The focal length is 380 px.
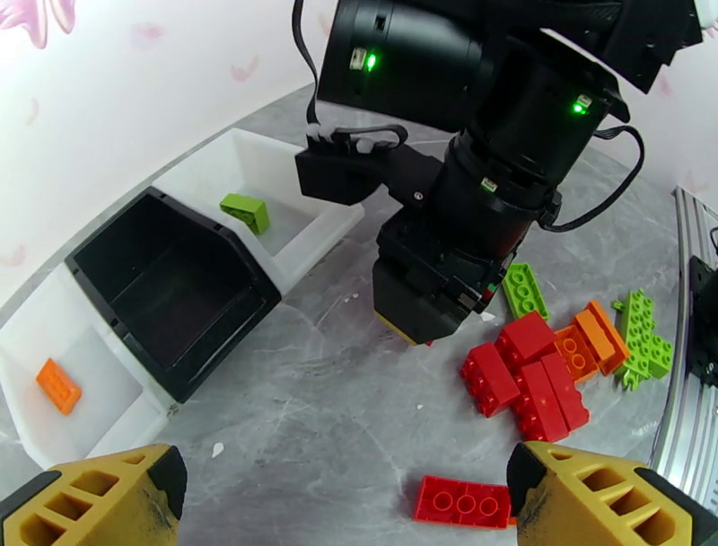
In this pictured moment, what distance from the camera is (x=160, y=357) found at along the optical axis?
298mm

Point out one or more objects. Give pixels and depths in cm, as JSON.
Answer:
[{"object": "black tray", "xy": [215, 248], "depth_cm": 30.1}]

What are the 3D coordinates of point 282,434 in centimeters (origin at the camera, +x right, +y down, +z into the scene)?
(-4.9, 11.1, 26.1)

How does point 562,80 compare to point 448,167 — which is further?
point 448,167

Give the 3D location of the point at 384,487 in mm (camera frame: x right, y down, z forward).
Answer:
(26, 142, 233)

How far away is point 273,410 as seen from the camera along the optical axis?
0.894 ft

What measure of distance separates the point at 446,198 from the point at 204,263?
25.4 centimetres

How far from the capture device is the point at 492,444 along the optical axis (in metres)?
0.245

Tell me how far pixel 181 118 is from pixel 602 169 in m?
0.667

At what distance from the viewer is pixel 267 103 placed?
606 millimetres

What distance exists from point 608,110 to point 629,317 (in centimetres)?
25.6

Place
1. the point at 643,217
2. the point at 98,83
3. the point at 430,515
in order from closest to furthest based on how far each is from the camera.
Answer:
the point at 430,515 < the point at 98,83 < the point at 643,217

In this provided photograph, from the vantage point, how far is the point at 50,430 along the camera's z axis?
245 millimetres

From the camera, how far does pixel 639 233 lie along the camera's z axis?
37.1 cm

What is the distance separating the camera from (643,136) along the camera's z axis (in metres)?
0.453

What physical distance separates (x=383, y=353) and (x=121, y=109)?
0.482 meters

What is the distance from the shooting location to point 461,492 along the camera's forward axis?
0.208 m

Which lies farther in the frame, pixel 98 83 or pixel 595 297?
pixel 98 83
